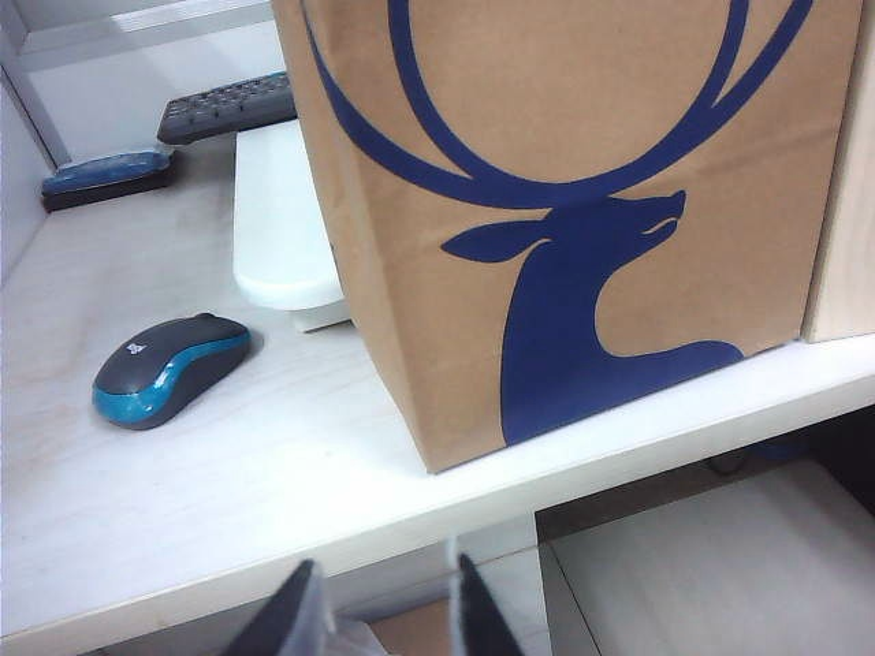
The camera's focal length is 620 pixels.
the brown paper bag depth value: 237 millimetres
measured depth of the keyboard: 614 millimetres
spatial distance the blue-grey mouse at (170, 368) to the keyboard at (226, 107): 366 millimetres
